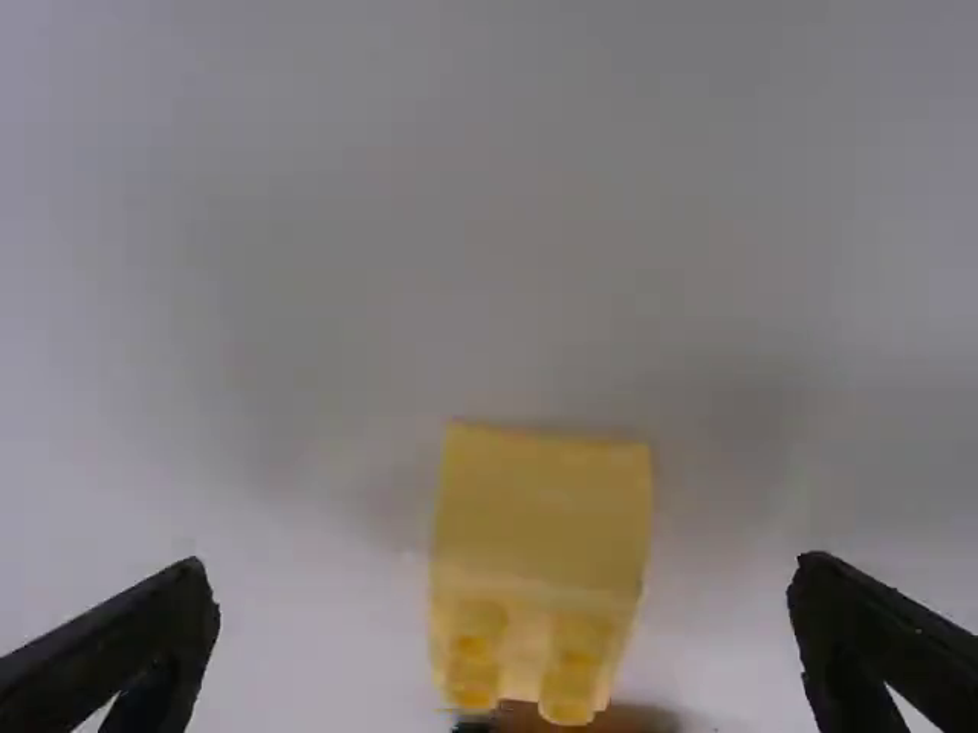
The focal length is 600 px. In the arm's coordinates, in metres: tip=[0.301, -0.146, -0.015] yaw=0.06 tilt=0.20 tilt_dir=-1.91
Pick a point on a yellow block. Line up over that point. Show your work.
Yellow block: pixel (541, 526)
Where the gripper would land: (505, 588)
Gap right in the image: about 0.005 m
Gap up in the image: about 0.017 m
Image right, in the arm's axes = (cos(yaw), sin(yaw)) = (cos(0.06), sin(0.06)) = (0.998, 0.060)
Image up, in the arm's axes = (-sin(yaw), cos(yaw)) = (-0.060, 0.998)
Move = gap right * image right + gap up * image up = 0.005 * (0.998, 0.060) + 0.017 * (-0.060, 0.998) = (0.004, 0.017) m
Target = tip + move = (0.301, -0.146) + (0.004, 0.017) = (0.305, -0.129) m
Distance to move = sqrt(0.004^2 + 0.017^2) = 0.017 m
Lined up to begin with (within 0.02 m)? 0.017 < 0.02, so yes
